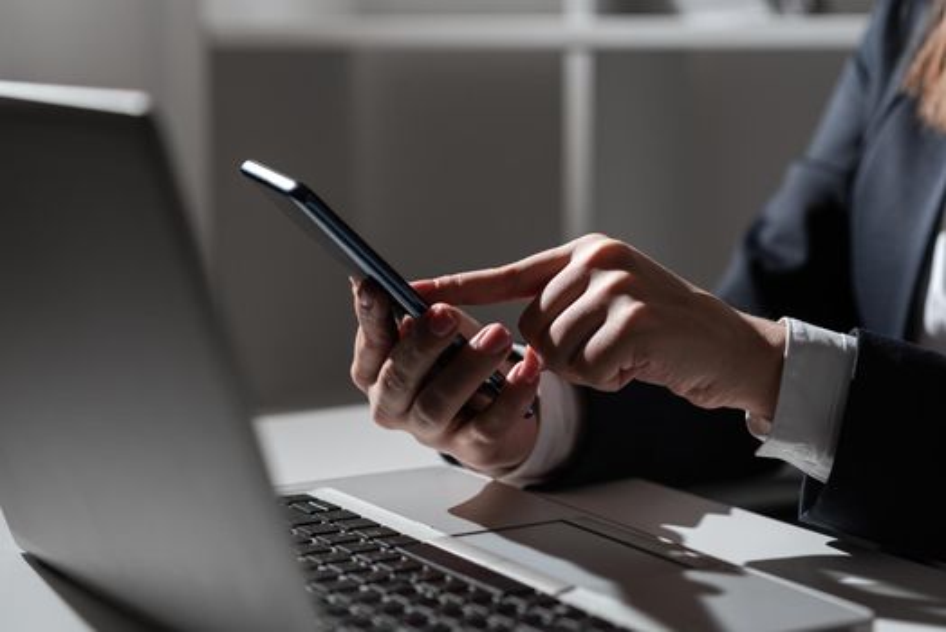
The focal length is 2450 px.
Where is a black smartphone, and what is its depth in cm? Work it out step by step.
Location: (352, 251)
Opposite edges: (248, 161), (529, 410)
Apparent size = √((529 − 248)² + (410 − 161)²) = 375 px
Actual size ≈ 15.2 cm
Distance from the camera = focal length × actual size / apparent size = 2450 × 15.2 / 375 = 99.3 cm
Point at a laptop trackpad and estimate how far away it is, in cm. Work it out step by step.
Location: (582, 557)
Opposite edges: (457, 537), (681, 578)
Apparent size = √((681 − 457)² + (578 − 537)²) = 228 px
Actual size ≈ 9.4 cm
Distance from the camera = focal length × actual size / apparent size = 2450 × 9.4 / 228 = 101.0 cm
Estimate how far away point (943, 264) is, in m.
1.44
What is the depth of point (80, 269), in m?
0.86
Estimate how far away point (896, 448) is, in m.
1.10
